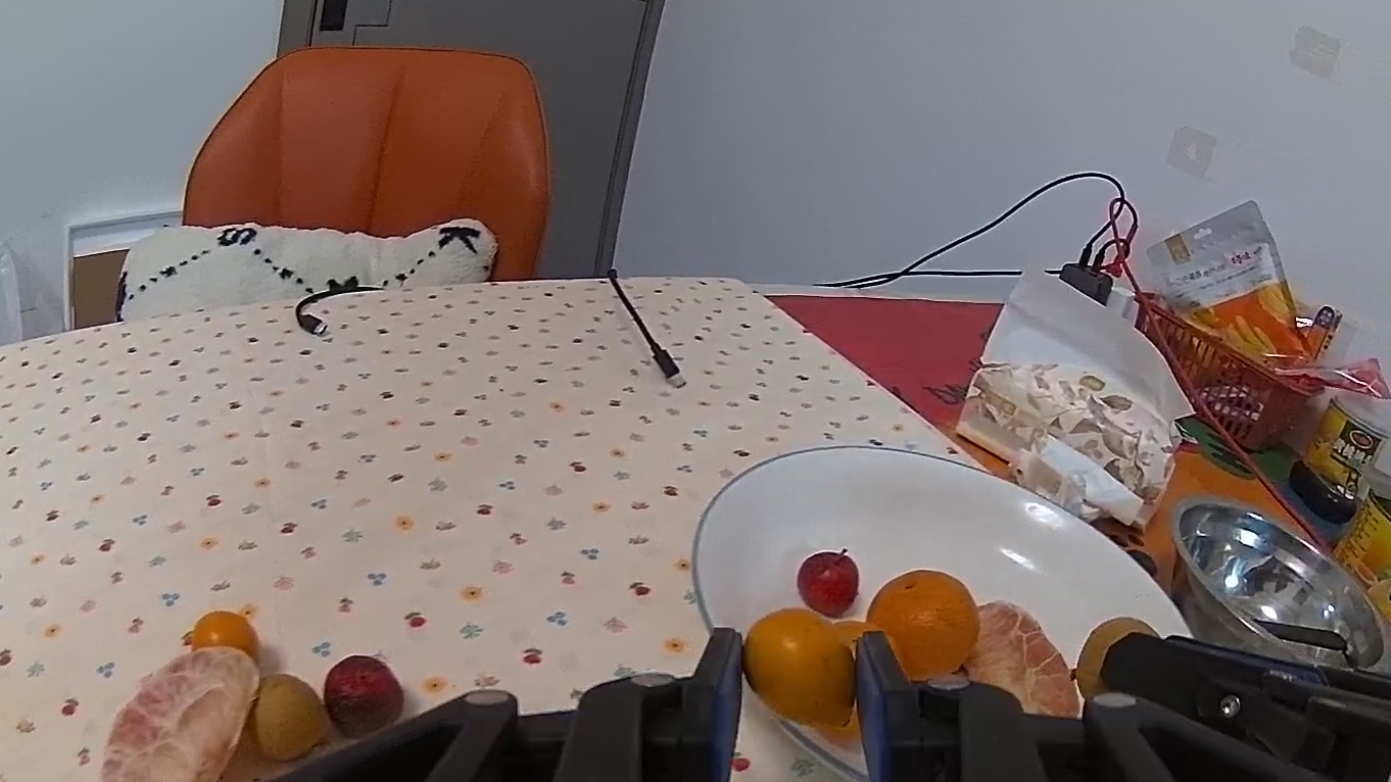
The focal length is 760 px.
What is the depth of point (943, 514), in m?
0.35
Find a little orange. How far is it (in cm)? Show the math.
Position in the image: (927, 614)
Edge pixels: (897, 577), (960, 665)
Apparent size = sqrt((960 - 897)^2 + (665 - 577)^2) = 108 px
True size ≈ 3.9 cm
Distance from the camera = focal length * true size / apparent size = 760 * 3.9 / 108 = 27.4 cm
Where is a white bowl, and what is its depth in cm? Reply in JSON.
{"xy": [900, 507], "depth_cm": 34.4}
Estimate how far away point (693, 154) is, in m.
1.52
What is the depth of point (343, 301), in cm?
44.2
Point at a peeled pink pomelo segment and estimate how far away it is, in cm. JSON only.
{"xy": [201, 724], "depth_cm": 15.0}
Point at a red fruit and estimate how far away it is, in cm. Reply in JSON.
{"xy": [825, 581], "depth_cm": 28.8}
